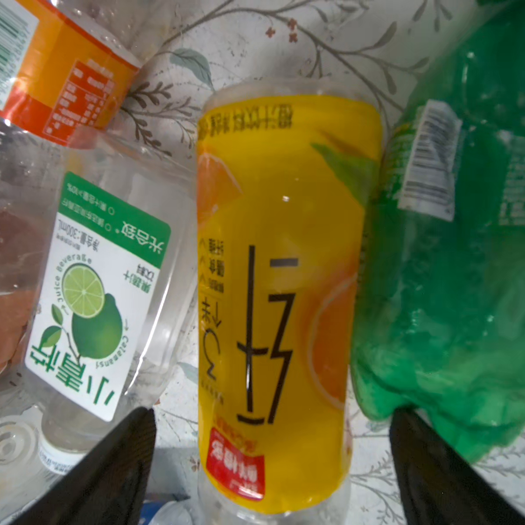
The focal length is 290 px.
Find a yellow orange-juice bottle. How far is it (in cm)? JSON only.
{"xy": [278, 272], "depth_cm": 8.4}
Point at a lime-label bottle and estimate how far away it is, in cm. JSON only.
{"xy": [96, 295], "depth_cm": 12.7}
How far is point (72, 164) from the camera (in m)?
0.119
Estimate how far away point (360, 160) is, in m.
0.082
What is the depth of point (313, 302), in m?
0.086
